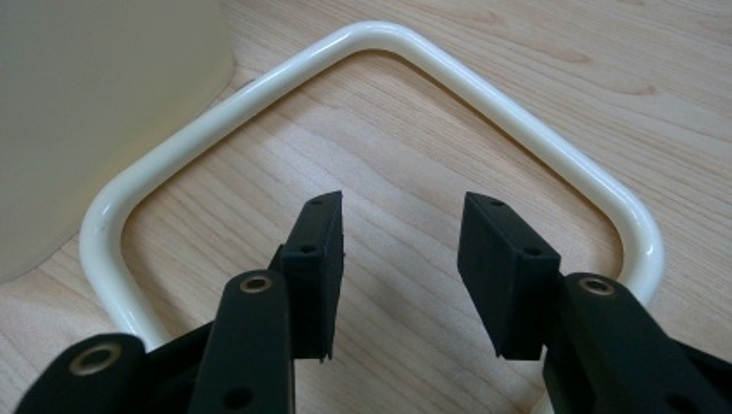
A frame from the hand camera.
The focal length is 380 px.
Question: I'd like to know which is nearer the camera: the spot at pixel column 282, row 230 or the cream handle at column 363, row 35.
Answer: the spot at pixel column 282, row 230

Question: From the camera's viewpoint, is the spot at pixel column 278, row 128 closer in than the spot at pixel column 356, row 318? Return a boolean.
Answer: false

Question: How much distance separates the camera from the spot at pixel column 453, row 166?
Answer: 15.8 cm

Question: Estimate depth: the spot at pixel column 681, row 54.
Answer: 19.0 cm

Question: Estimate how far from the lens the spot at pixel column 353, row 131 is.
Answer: 16.3 cm

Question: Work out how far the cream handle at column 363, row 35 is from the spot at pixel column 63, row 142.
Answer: 12.2 cm

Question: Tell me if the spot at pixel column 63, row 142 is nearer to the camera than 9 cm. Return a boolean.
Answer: false

